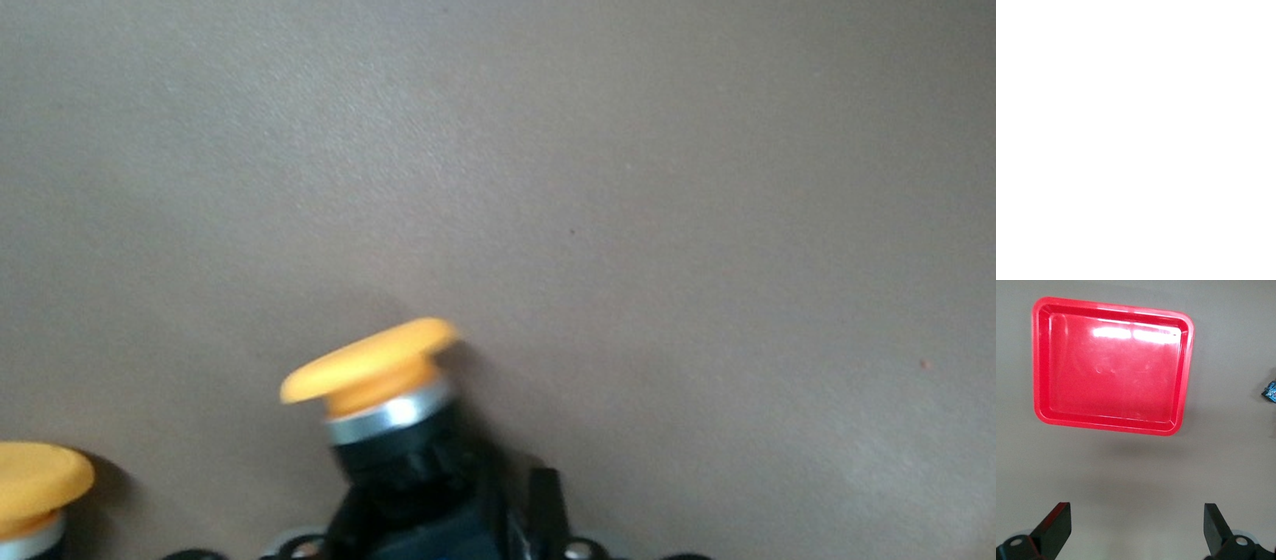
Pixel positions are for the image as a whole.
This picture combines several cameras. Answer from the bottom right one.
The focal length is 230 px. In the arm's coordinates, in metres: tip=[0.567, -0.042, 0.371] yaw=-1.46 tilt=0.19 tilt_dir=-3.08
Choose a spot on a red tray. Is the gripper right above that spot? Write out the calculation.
Red tray: pixel (1109, 306)
Spot straight below the gripper: (1149, 405)
Offset right in the image: about -0.074 m
Offset up in the image: about 0.206 m
Image right, in the arm's axes = (cos(yaw), sin(yaw)) = (cos(-1.46), sin(-1.46)) = (0.111, -0.994)
Image up, in the arm's axes = (-sin(yaw), cos(yaw)) = (0.994, 0.111)
Move = offset right * image right + offset up * image up = -0.074 * (0.111, -0.994) + 0.206 * (0.994, 0.111) = (0.197, 0.096) m
New position = tip + move = (0.567, -0.042) + (0.197, 0.096) = (0.764, 0.054) m
Length of the move = sqrt(0.197^2 + 0.096^2) = 0.219 m
Lined up (within 0.02 m)? 0.219 >= 0.02, so no
